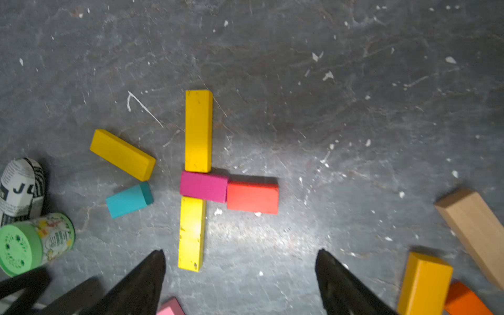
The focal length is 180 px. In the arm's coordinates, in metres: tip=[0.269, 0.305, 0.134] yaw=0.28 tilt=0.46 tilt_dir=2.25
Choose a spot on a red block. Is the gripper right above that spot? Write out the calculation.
Red block: pixel (251, 197)
Going straight down, the gripper lands at: (264, 201)
Offset right in the image ~ -0.016 m
Offset up in the image ~ 0.003 m
Image right, in the arm's axes = (cos(yaw), sin(yaw)) = (cos(0.28), sin(0.28)) = (0.961, 0.276)
Image up, in the arm's axes = (-sin(yaw), cos(yaw)) = (-0.276, 0.961)
Move = offset right * image right + offset up * image up = -0.016 * (0.961, 0.276) + 0.003 * (-0.276, 0.961) = (-0.016, -0.002) m
New position = tip + move = (0.269, 0.305) + (-0.016, -0.002) = (0.253, 0.303) m
Distance to move = sqrt((-0.016)**2 + (-0.002)**2) = 0.016 m
Lined up (within 0.02 m)? 0.016 < 0.02, so yes
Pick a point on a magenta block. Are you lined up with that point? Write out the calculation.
Magenta block: pixel (203, 186)
Going straight down, the gripper lands at: (264, 201)
Offset right in the image ~ -0.073 m
Offset up in the image ~ 0.013 m
Image right, in the arm's axes = (cos(yaw), sin(yaw)) = (cos(0.28), sin(0.28)) = (0.961, 0.276)
Image up, in the arm's axes = (-sin(yaw), cos(yaw)) = (-0.276, 0.961)
Move = offset right * image right + offset up * image up = -0.073 * (0.961, 0.276) + 0.013 * (-0.276, 0.961) = (-0.074, -0.008) m
New position = tip + move = (0.269, 0.305) + (-0.074, -0.008) = (0.195, 0.297) m
Distance to move = sqrt((-0.074)**2 + (-0.008)**2) = 0.074 m
Lined up (within 0.02 m)? 0.074 >= 0.02, so no
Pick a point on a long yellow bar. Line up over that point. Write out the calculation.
Long yellow bar: pixel (134, 161)
Going straight down, the gripper lands at: (264, 201)
Offset right in the image ~ -0.172 m
Offset up in the image ~ 0.039 m
Image right, in the arm's axes = (cos(yaw), sin(yaw)) = (cos(0.28), sin(0.28)) = (0.961, 0.276)
Image up, in the arm's axes = (-sin(yaw), cos(yaw)) = (-0.276, 0.961)
Move = offset right * image right + offset up * image up = -0.172 * (0.961, 0.276) + 0.039 * (-0.276, 0.961) = (-0.176, -0.010) m
New position = tip + move = (0.269, 0.305) + (-0.176, -0.010) = (0.093, 0.295) m
Distance to move = sqrt((-0.176)**2 + (-0.010)**2) = 0.176 m
Lined up already (within 0.02 m)? 0.176 >= 0.02, so no
